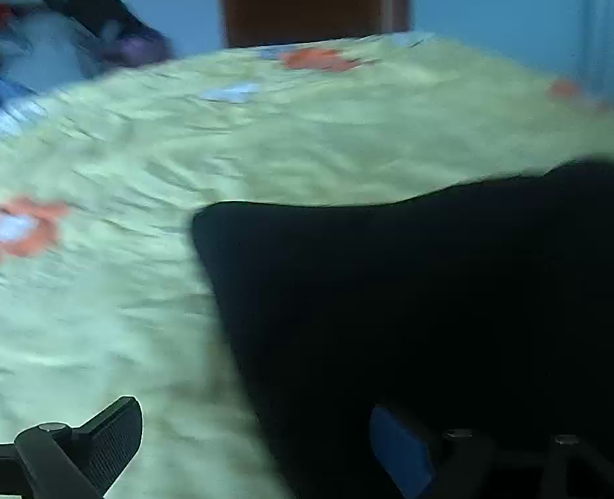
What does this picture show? A gripper's jaws are over a bed with a pale yellow-green flowered cover, on which a large black item, apparently cloth, is lying, with a blue wall behind.
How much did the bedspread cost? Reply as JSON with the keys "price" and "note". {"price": null, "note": "The photo can't show what the bedspread cost."}
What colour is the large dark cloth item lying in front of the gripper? Black
Distance of the point at (373, 86) from the lens in centimeters? About 50.2 centimetres from the camera.
